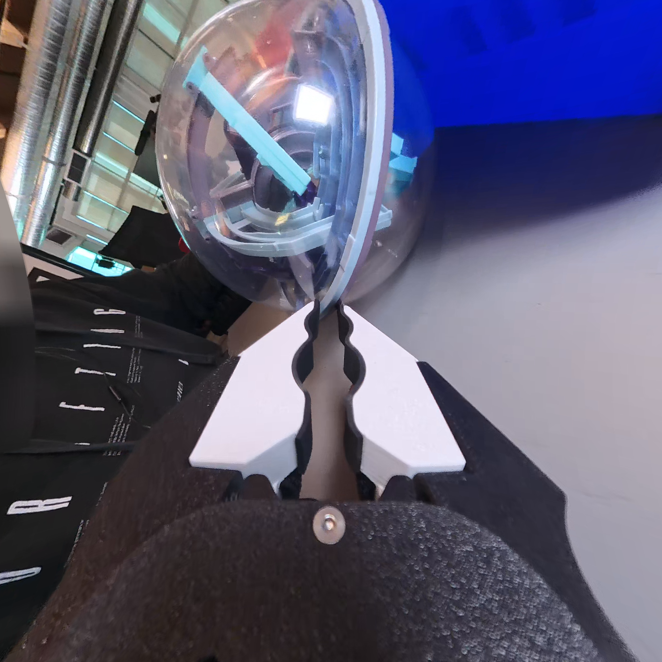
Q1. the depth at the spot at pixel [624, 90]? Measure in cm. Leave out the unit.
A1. 11.2

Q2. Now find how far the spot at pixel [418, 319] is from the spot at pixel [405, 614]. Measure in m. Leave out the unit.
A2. 0.145

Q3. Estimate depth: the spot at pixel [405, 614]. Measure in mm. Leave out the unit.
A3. 40

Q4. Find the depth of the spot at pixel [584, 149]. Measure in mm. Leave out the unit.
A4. 131

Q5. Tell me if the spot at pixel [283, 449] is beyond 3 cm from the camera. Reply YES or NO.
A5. YES.

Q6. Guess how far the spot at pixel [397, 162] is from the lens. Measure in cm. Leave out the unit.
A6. 13.2

